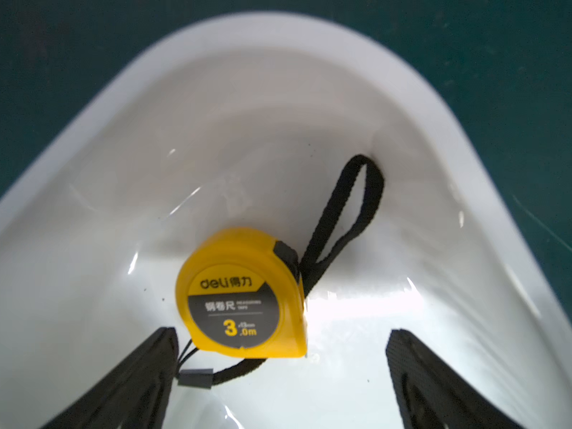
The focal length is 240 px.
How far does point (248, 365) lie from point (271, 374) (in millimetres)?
14

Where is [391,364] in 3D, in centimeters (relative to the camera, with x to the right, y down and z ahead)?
(4.3, 5.8, 10.1)

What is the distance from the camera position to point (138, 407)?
0.07m

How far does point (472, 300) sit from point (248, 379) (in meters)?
0.12

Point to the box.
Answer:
[241, 112]

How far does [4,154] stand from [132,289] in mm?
99

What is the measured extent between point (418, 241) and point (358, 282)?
0.105ft

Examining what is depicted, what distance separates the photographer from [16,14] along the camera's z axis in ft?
0.36

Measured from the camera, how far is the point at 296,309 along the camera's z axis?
101mm

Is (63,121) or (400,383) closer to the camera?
(400,383)

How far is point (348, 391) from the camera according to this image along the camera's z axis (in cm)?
13.3

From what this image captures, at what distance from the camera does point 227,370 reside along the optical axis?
0.14 metres

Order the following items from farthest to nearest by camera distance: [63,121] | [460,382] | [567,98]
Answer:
[63,121] > [567,98] > [460,382]

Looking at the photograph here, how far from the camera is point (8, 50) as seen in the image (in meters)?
0.12

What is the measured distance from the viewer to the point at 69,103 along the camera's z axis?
117 millimetres

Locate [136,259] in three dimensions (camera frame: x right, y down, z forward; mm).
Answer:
(-81, 23, 129)

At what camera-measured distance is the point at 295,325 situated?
0.10 m

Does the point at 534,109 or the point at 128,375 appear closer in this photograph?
the point at 128,375
